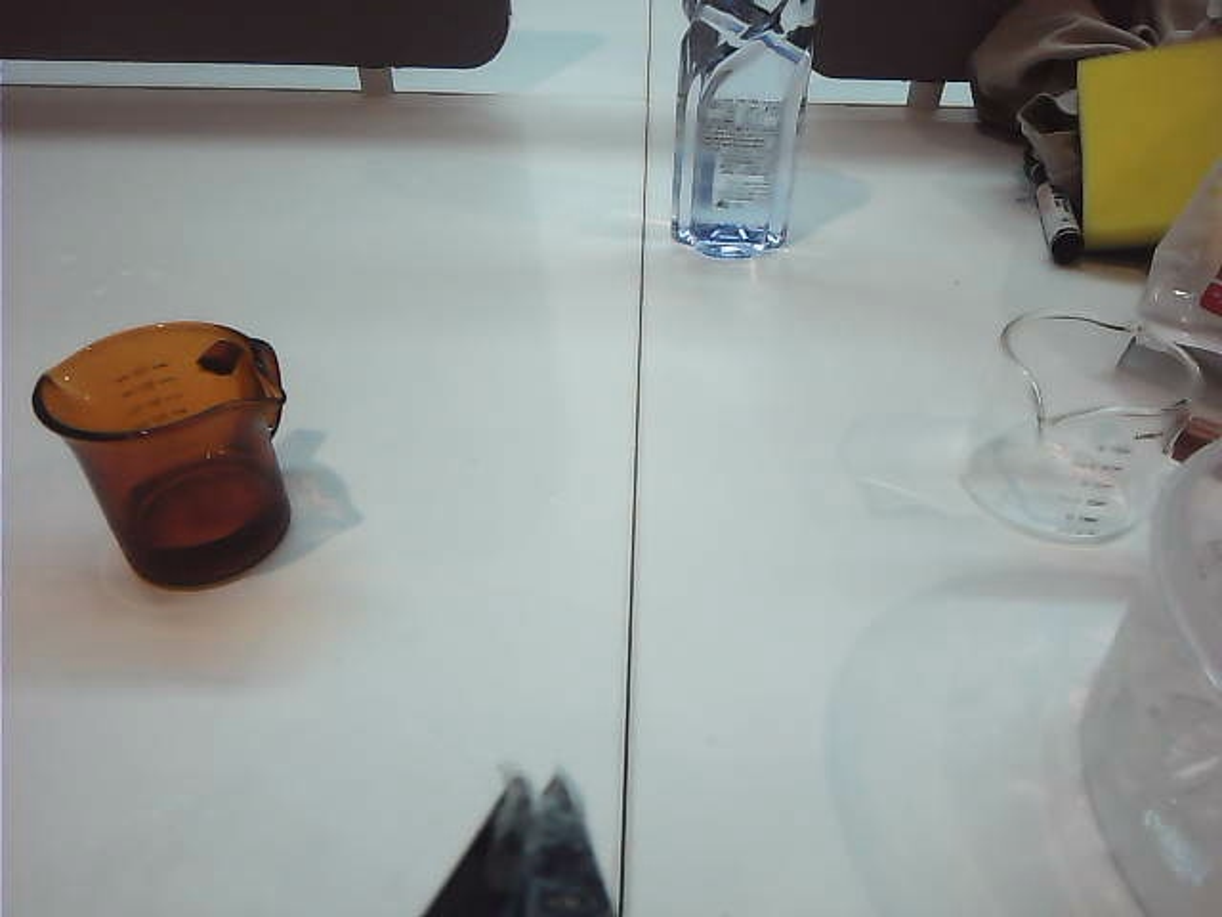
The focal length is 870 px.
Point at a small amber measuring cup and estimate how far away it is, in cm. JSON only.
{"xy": [167, 463], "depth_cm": 23.5}
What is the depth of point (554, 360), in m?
0.371
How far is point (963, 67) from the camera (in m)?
0.613
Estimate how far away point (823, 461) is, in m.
0.320
